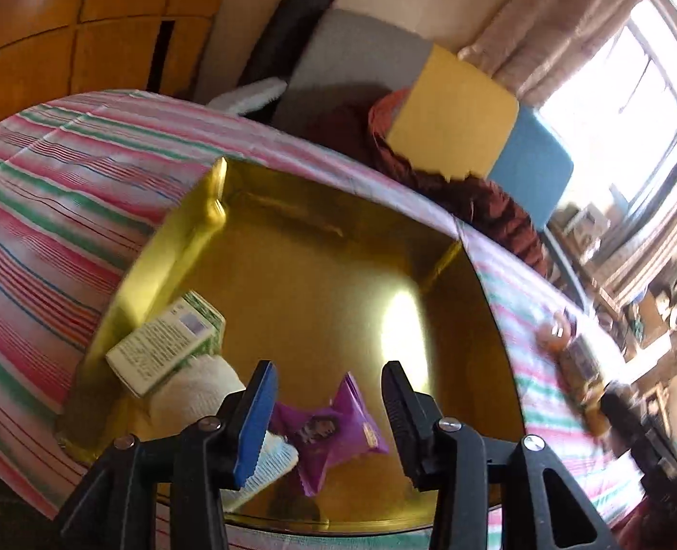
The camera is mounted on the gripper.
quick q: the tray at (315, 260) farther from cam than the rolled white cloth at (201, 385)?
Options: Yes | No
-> Yes
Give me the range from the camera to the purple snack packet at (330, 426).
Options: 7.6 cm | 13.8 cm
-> 13.8 cm
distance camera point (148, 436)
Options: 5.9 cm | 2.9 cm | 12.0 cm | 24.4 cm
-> 12.0 cm
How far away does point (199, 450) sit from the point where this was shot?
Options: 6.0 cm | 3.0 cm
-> 6.0 cm
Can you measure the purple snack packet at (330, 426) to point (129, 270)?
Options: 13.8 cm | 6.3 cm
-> 13.8 cm
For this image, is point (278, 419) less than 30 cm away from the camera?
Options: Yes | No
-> Yes
